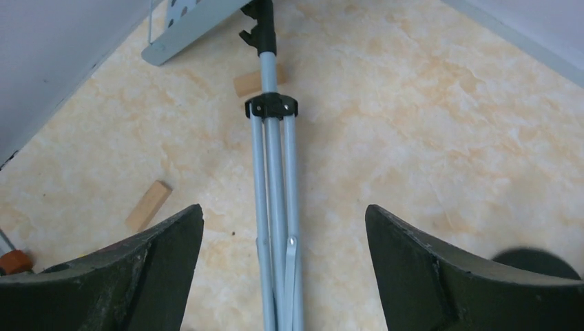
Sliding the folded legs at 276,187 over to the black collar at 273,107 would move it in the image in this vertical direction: up.
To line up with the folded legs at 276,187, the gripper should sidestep left.
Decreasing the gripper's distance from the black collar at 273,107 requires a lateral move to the left.
